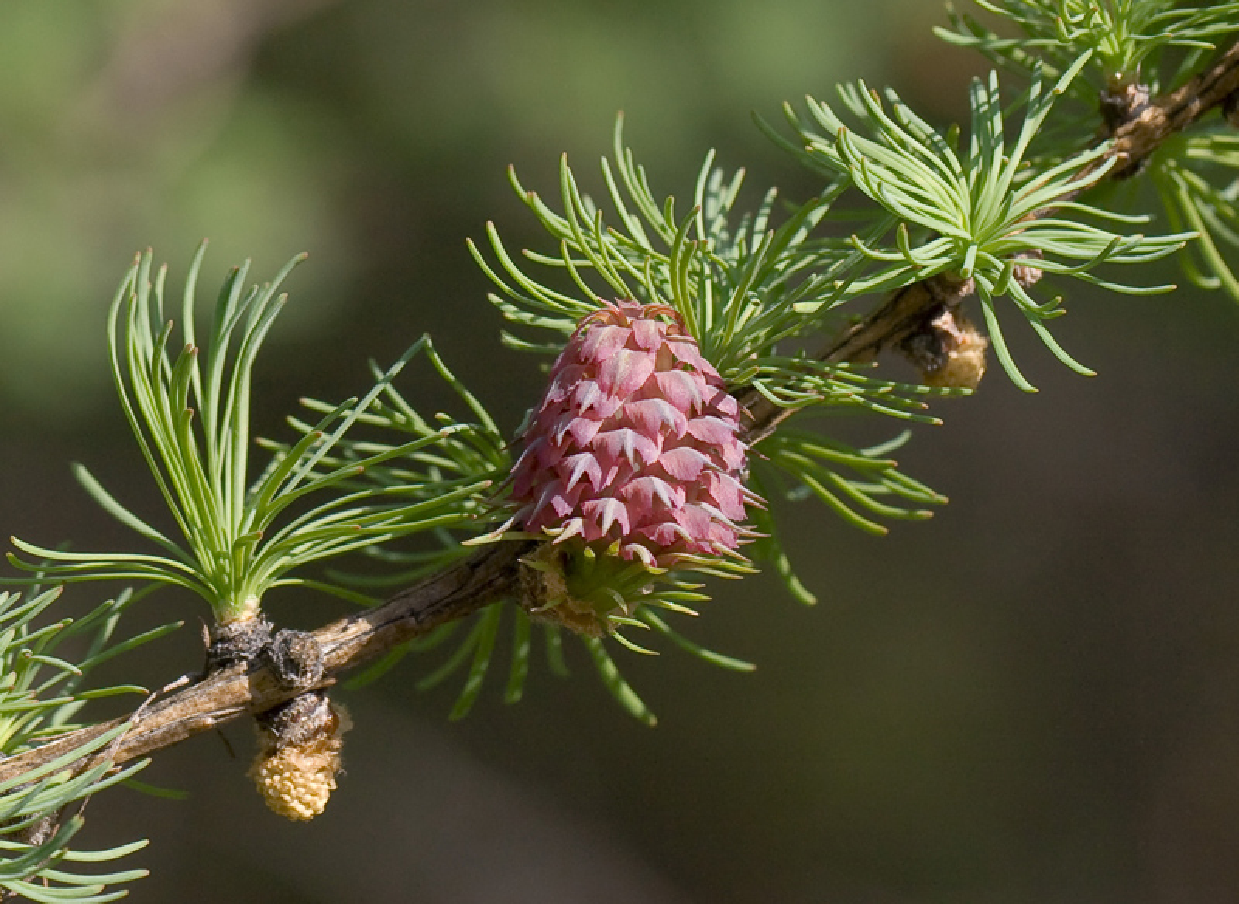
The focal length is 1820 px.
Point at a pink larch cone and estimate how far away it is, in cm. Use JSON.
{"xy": [635, 443], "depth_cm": 9.5}
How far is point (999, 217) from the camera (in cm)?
10.0
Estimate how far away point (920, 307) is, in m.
0.106
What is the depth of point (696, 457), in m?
0.095
